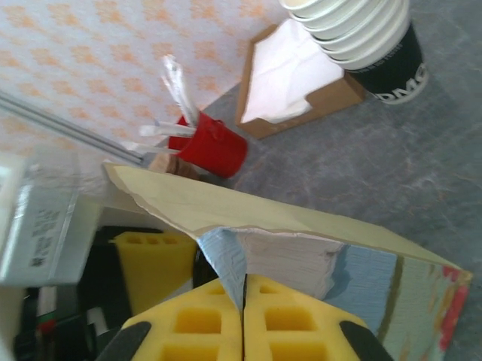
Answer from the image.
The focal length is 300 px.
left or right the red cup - left
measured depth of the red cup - 0.514 metres
